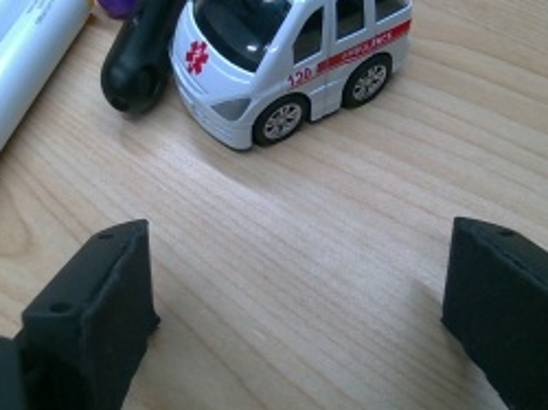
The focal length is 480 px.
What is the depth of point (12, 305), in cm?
10.8
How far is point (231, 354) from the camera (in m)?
0.102
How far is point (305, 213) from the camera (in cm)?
12.0
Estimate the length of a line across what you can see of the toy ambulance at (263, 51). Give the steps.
True size ≈ 6.4 cm
Opposite edges: (169, 51), (406, 51)
Size in pixels = 406 - 169 = 237 px
